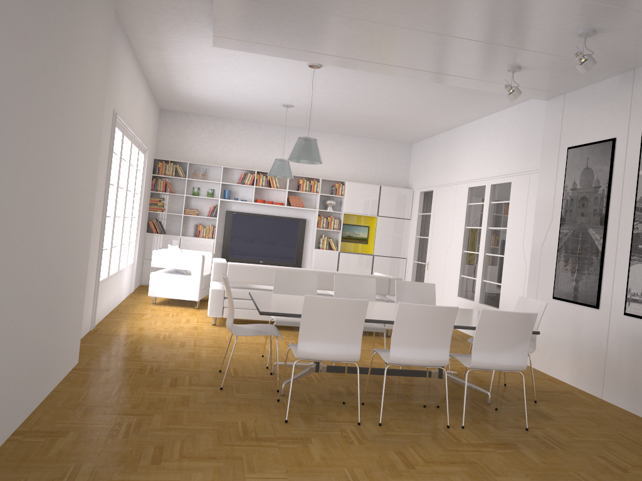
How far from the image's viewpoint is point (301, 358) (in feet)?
13.2

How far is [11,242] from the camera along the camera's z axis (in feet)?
9.71

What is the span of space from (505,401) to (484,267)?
145 inches

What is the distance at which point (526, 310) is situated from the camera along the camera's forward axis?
5.49 m

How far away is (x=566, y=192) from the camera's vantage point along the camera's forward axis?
21.1 ft

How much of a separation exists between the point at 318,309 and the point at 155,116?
7.72 metres

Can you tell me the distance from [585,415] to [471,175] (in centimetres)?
504

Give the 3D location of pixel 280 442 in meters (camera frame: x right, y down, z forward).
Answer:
(-0.26, 1.38, 3.59)

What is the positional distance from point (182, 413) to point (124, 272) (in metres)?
5.03

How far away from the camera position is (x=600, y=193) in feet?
19.2

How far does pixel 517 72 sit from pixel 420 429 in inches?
157

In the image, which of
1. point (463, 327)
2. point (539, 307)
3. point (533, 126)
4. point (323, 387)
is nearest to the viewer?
point (463, 327)

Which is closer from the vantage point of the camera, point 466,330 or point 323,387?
point 323,387

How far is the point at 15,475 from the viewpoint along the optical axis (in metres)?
2.81

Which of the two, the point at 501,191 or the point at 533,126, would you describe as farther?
the point at 501,191

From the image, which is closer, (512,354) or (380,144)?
(512,354)

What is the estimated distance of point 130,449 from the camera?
3251mm

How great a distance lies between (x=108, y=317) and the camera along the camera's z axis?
23.6 feet

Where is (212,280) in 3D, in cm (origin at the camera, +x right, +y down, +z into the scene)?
(-142, 68, 728)

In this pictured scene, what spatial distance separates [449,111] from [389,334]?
12.1 feet

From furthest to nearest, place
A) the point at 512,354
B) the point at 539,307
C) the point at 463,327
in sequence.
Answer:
the point at 539,307 → the point at 463,327 → the point at 512,354

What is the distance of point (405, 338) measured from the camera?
414cm

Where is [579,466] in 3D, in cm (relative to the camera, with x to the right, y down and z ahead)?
(172, 158, 369)
